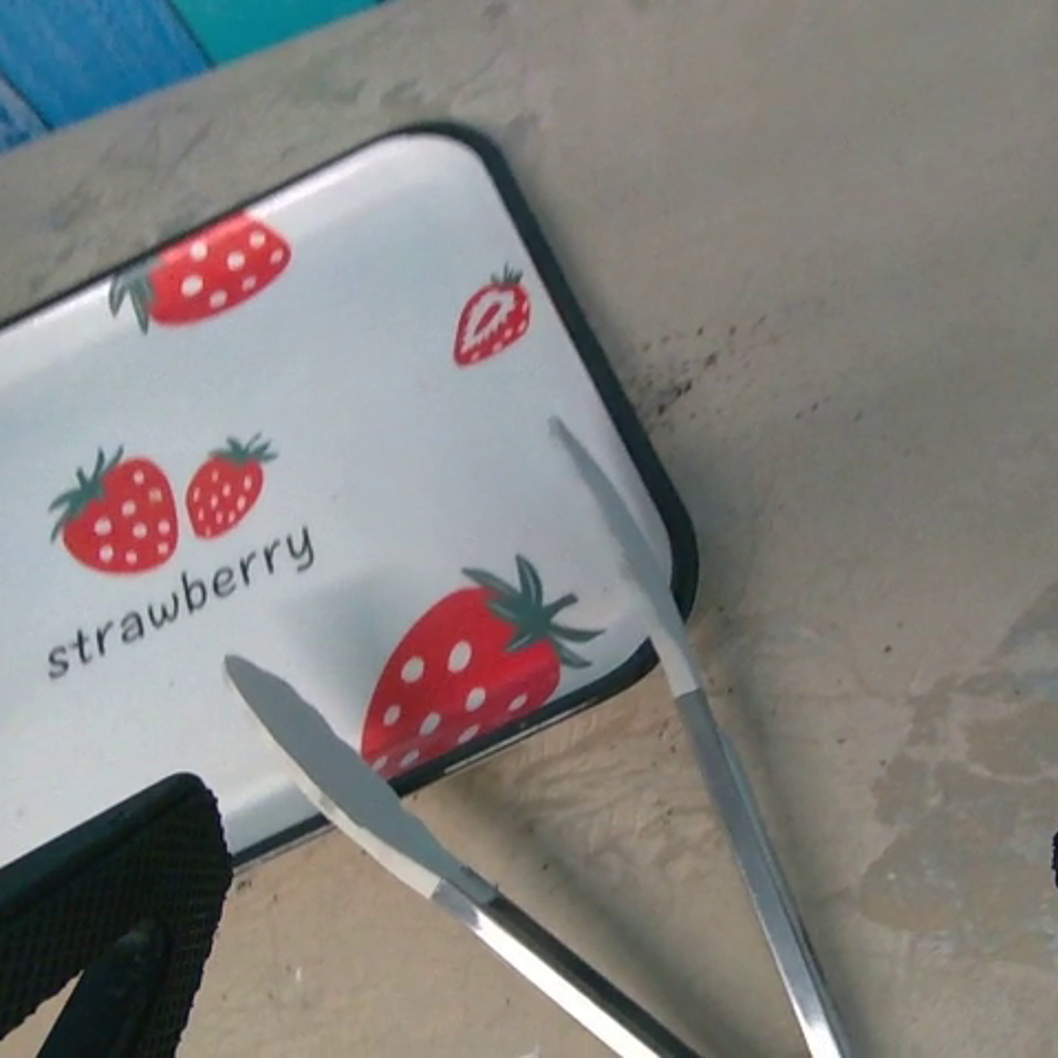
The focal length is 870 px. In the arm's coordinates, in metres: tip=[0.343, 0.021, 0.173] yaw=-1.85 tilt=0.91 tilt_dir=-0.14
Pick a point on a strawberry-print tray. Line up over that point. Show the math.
Strawberry-print tray: at (265, 446)
Spot straight below the gripper: (740, 869)
Gap right in the image ≈ -0.177 m
Gap up in the image ≈ 0.154 m
Image right, in the arm's axes = (cos(yaw), sin(yaw)) = (cos(-1.85), sin(-1.85)) = (-0.276, -0.961)
Image up, in the arm's axes = (-sin(yaw), cos(yaw)) = (0.961, -0.276)
Move = gap right · image right + gap up · image up = -0.177 · (-0.276, -0.961) + 0.154 · (0.961, -0.276) = (0.197, 0.128) m
Goal = tip + move = (0.343, 0.021) + (0.197, 0.128) = (0.540, 0.149) m
Distance to move = √(0.197² + 0.128²) = 0.235 m
Lined up to begin with (within 0.02 m)? 0.235 ≥ 0.02, so no
